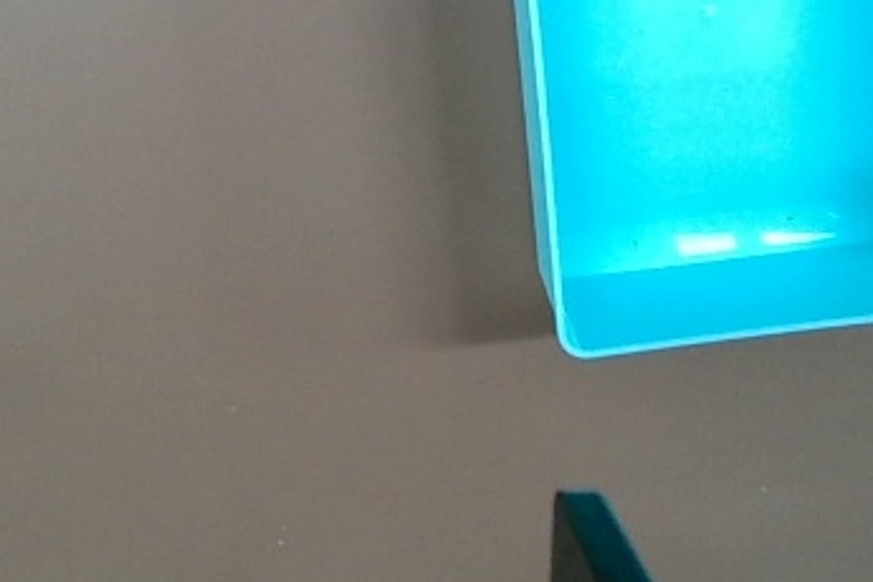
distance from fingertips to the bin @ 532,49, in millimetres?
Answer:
367 millimetres
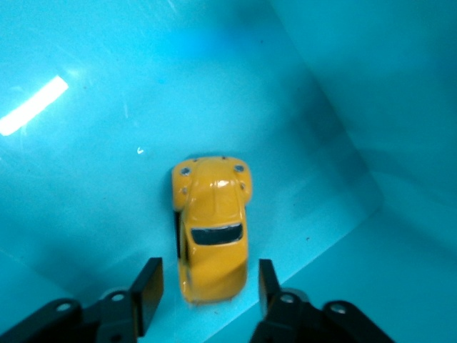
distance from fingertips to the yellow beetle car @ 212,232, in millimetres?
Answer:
27 millimetres
